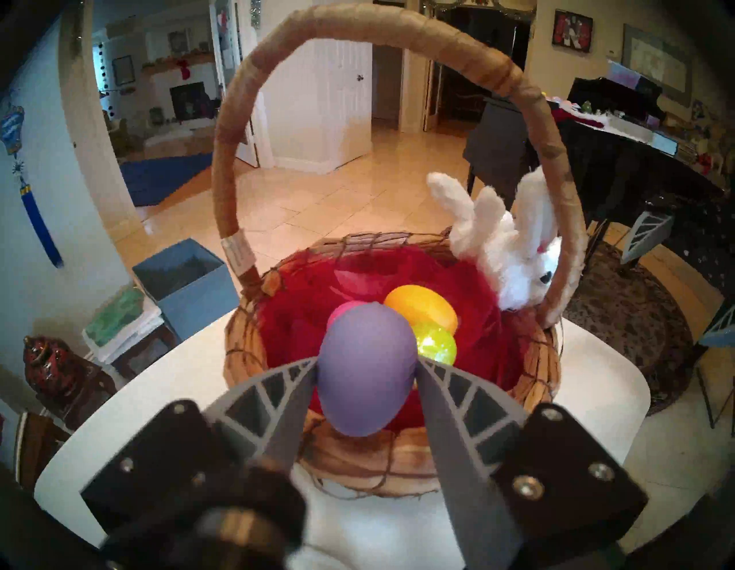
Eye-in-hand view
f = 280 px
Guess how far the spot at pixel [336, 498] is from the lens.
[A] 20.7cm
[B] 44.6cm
A
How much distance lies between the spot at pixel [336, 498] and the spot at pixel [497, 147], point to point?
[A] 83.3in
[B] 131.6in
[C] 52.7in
C
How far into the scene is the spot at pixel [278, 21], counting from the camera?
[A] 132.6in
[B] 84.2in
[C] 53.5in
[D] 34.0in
B
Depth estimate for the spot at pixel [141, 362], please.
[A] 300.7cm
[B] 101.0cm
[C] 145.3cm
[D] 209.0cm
B
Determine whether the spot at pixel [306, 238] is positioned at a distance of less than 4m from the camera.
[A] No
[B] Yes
B
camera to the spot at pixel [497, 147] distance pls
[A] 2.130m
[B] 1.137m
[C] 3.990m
B
